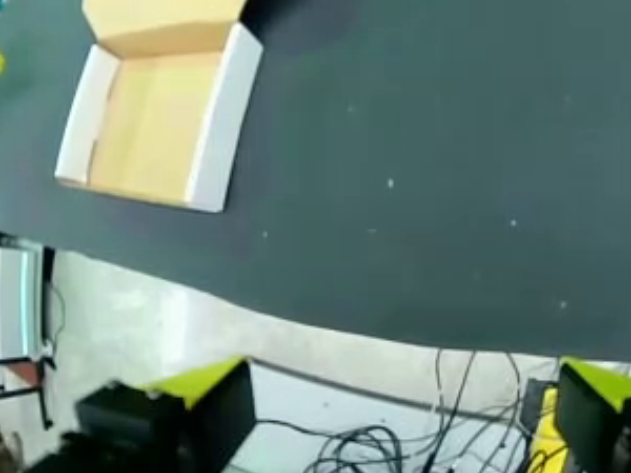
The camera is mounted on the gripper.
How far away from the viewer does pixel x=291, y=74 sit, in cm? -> Depth: 32.9 centimeters.
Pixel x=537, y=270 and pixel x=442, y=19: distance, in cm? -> 18.9 centimeters
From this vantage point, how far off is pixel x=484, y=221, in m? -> Somewhere near 0.264 meters.
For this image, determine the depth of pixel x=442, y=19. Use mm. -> I'd say 281 millimeters.
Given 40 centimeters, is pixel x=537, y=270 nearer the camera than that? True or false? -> True.
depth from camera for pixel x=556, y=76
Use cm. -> I'd estimate 24.6 centimeters.
